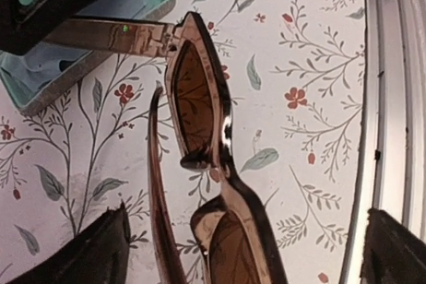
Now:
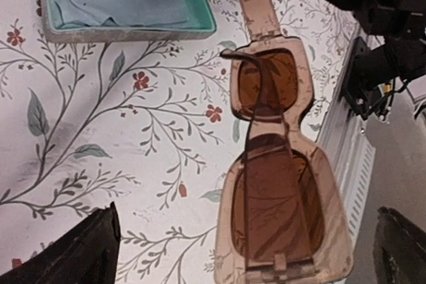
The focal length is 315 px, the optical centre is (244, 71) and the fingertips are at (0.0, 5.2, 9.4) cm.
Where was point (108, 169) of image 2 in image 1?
[129, 194]
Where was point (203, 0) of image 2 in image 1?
out of view
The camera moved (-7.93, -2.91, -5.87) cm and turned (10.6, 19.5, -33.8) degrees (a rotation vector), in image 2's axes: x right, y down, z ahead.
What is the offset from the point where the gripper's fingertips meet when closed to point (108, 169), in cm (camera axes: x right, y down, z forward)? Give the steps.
Same point in image 1: (129, 194)
Lens distortion: large, but it has little effect on this depth
With the camera's turn undone = (129, 194) rotated by (-10.6, -19.5, 33.8) degrees = (-123, 150)
Disparity in x = -123 - 108 = -231 px
Pixels from centre = -123 - 244 = -367 px
Depth = (focal length × move right - pixels from centre × move ahead) / disparity = (315 × (-7.93) - (-367) × (-5.87)) / (-231) = (-2497.95 - 2154.29) / (-231) = -4652.24 / (-231) = 20.1 cm
Right of the camera ≈ -9.6 cm
Down from the camera ≈ 6.9 cm
Offset = (right, down, depth) - fingertips = (-9.6, 6.9, 20.1) - (0.0, 5.2, 9.4) = (-9.6, 1.7, 10.7) cm
Between the fingers? no
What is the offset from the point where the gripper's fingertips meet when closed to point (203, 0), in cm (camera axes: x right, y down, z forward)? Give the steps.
Same point in image 1: out of view, so can't triangulate
Depth by eye ≈ 30.7 cm
Right of the camera ≈ -4.1 cm
Down from the camera ≈ -7.1 cm
Offset = (right, down, depth) - fingertips = (-4.1, -7.1, 30.7) - (0.0, 5.2, 9.4) = (-4.1, -12.3, 21.3) cm
Between the fingers? no
